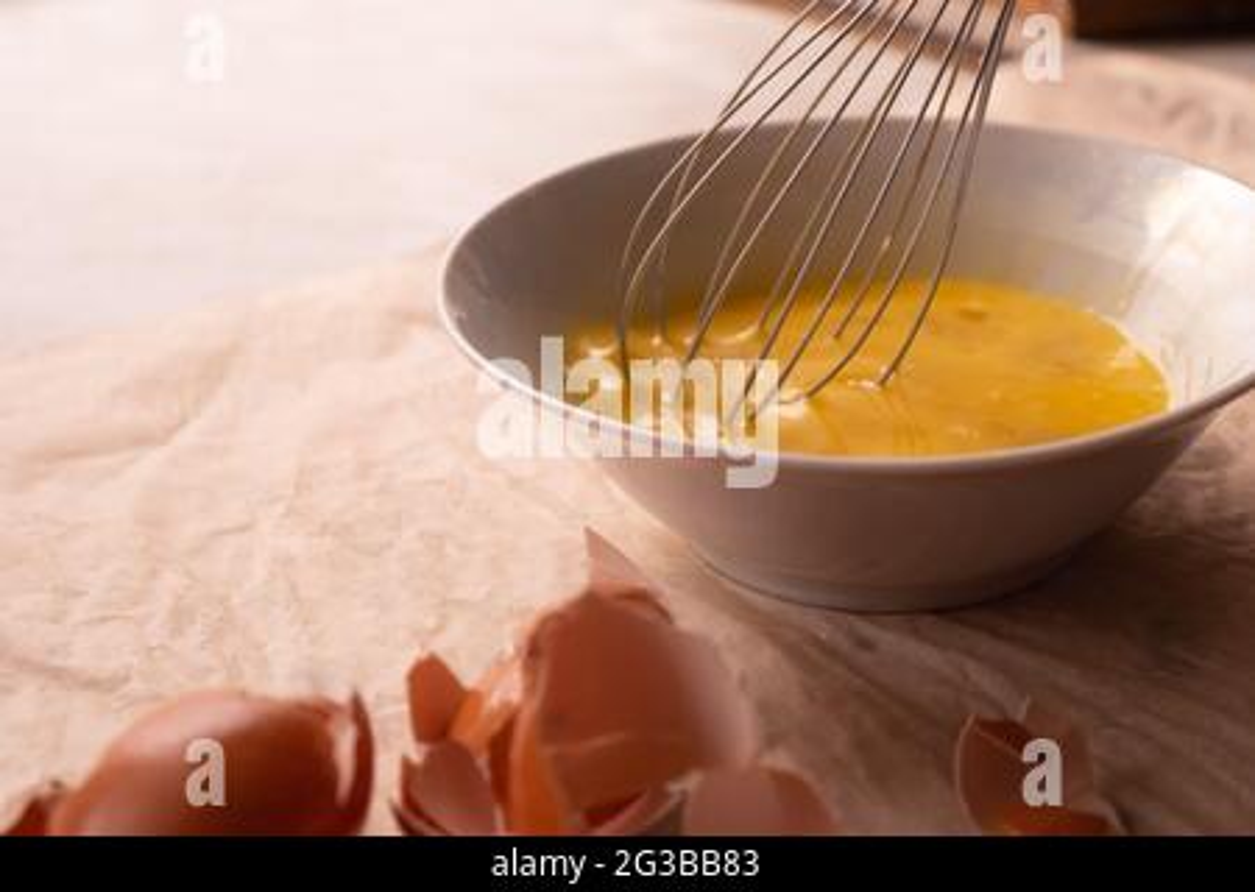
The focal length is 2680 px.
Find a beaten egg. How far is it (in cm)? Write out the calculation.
Pixel: (941, 380)
Edges: (567, 358), (1164, 380)
Span in pixels = sqrt((1164 - 567)^2 + (380 - 358)^2) = 597 px
Real span: about 10.9 cm
Depth = focal length * real span / span in pixels = 2680 * 10.9 / 597 = 48.9 cm
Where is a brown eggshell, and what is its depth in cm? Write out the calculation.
Pixel: (257, 759)
Edges: (54, 809), (372, 754)
Span in pixels = sqrt((372 - 54)^2 + (809 - 754)^2) = 323 px
Real span: about 4.7 cm
Depth = focal length * real span / span in pixels = 2680 * 4.7 / 323 = 39.0 cm
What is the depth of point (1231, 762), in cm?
41.9
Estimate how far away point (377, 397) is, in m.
0.55
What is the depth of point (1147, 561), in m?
0.47
